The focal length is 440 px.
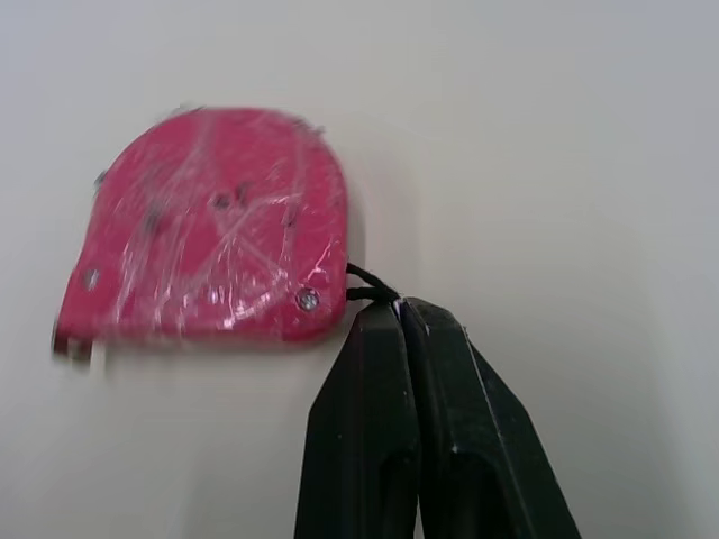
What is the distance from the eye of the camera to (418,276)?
0.10 m

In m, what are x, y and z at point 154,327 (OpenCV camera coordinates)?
(-0.041, 0.011, 0.088)

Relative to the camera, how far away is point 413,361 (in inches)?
2.88

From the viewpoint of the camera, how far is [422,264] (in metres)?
0.10

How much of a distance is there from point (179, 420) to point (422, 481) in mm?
60

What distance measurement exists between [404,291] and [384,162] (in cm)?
3.6

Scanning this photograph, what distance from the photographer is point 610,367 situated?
97mm

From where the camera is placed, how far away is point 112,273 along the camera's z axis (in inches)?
3.62

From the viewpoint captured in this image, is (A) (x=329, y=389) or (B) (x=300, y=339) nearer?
(A) (x=329, y=389)

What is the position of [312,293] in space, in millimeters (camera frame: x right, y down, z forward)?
(-10, 5, 89)

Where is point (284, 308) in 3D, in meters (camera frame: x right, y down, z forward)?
(-0.015, 0.007, 0.088)

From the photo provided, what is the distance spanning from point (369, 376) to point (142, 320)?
2.01 inches

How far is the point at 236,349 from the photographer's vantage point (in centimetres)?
9.8

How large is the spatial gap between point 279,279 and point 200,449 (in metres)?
0.04

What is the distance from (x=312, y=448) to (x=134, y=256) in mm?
59

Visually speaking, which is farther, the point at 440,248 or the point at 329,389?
the point at 440,248

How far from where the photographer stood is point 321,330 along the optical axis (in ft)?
0.30

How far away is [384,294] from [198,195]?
0.05 metres

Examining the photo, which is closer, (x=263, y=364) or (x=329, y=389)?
(x=329, y=389)

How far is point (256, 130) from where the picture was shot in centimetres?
10.1

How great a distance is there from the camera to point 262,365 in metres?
0.10
